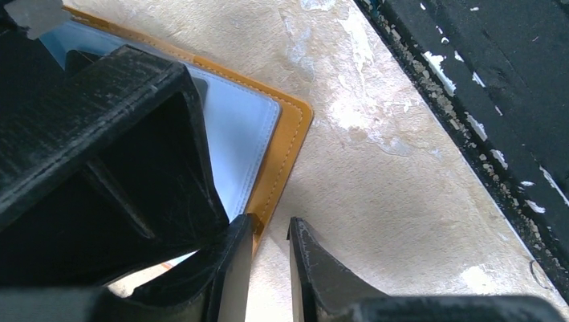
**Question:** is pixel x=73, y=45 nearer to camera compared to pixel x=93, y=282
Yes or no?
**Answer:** No.

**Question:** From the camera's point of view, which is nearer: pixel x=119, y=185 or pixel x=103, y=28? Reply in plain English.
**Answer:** Of the two, pixel x=119, y=185 and pixel x=103, y=28, the one nearest the camera is pixel x=119, y=185.

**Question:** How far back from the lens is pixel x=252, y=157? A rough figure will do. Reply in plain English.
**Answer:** The camera is separated from pixel x=252, y=157 by 6 in.

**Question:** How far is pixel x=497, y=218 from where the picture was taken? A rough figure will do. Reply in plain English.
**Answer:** The distance from the camera to pixel x=497, y=218 is 5 in.

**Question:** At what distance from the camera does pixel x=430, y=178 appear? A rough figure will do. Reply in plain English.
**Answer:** Judging by eye, pixel x=430, y=178 is 5 in from the camera.

